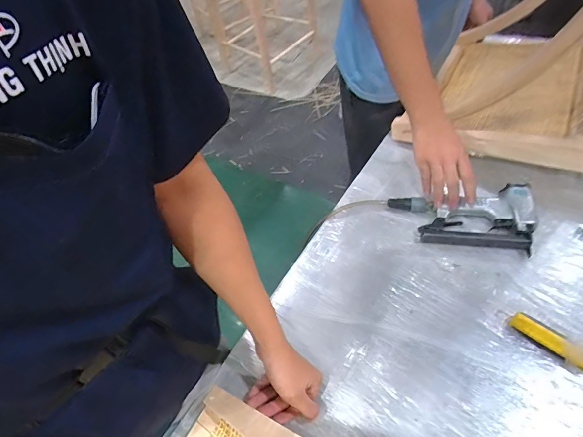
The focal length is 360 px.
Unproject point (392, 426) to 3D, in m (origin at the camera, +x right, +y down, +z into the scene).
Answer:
(0.139, 0.285, 0.490)

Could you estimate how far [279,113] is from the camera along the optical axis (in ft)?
7.409

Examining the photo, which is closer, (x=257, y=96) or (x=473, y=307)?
(x=473, y=307)

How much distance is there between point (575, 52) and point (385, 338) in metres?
0.691

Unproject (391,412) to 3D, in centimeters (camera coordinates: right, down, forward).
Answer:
(14.0, 27.2, 50.0)

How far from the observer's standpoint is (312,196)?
1.769 meters

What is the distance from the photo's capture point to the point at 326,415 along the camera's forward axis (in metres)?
0.508

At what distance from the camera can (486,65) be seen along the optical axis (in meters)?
0.928

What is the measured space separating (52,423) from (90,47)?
327mm

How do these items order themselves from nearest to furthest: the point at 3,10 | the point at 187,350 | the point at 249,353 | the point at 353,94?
the point at 3,10, the point at 187,350, the point at 249,353, the point at 353,94

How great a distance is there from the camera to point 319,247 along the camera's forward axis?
2.254ft

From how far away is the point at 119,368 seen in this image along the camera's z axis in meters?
0.360

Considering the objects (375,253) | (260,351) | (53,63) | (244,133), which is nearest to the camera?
(53,63)

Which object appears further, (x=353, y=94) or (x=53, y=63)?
(x=353, y=94)

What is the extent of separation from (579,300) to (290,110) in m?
1.929

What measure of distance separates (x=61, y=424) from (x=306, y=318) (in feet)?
1.184

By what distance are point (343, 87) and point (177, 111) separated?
69.1 cm

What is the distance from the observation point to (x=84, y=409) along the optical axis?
0.345 metres

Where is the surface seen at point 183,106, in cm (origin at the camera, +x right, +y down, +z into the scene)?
(-9.3, -9.7, 31.0)

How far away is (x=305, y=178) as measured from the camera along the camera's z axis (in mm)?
1881

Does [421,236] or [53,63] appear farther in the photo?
[421,236]

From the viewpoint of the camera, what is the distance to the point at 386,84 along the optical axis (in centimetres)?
77.1

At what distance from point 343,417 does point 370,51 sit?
0.648 metres
